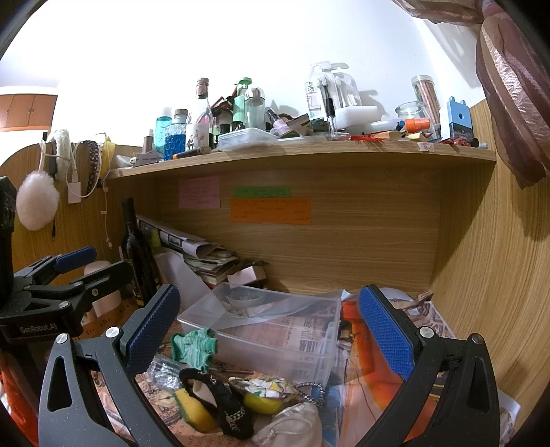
Input: Which is further into the scene, the point at column 374, row 243 or the glove at column 194, row 347?
Output: The point at column 374, row 243.
Input: What's the distance to the point at column 295, row 393 from the camera position? A rough figure will do.
Output: 20 centimetres.
Input: is the point at column 422, row 329 more distant from the lens than the point at column 224, row 95
Write 1 for yes and 0 for no.
Output: 0
Input: In this photo, does the point at column 154, row 66 lie less than 40 centimetres from the point the shot was taken from? Write 1 for yes and 0 for no.
Output: 0
Input: Estimate the true distance between the glove at column 194, row 347 and the point at column 311, row 308. A rough figure will do.
Output: 24 centimetres.
Input: Estimate how far the point at column 374, row 243 lies from the point at column 295, row 393 in the physical scene. A rough figure will do.
Output: 36 centimetres.
Input: the depth at the point at column 311, row 308? A rough figure will do.
Output: 41 centimetres.
